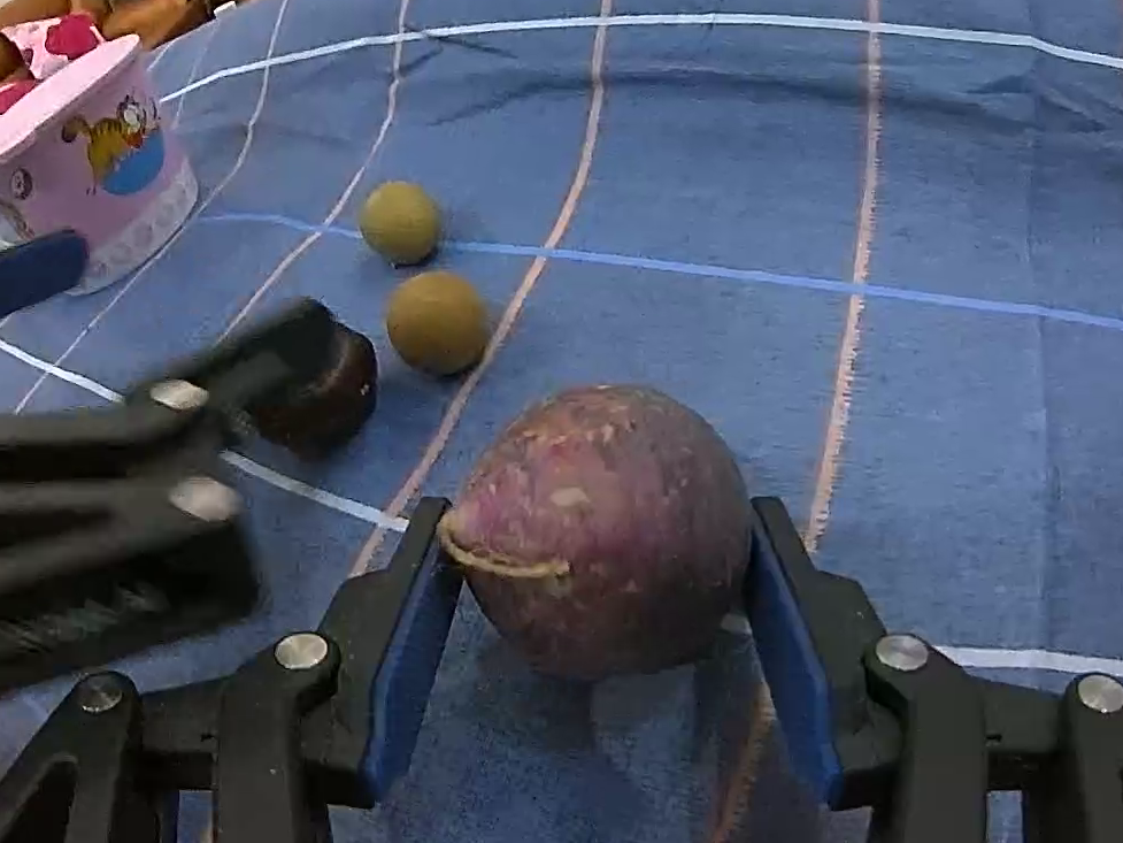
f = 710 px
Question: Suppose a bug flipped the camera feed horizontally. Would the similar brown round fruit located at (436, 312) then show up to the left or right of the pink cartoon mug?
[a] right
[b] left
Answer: b

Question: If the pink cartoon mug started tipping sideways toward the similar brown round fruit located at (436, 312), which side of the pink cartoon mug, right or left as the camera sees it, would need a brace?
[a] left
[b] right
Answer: b

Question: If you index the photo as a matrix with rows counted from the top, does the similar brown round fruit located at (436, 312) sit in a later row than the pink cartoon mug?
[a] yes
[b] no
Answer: a

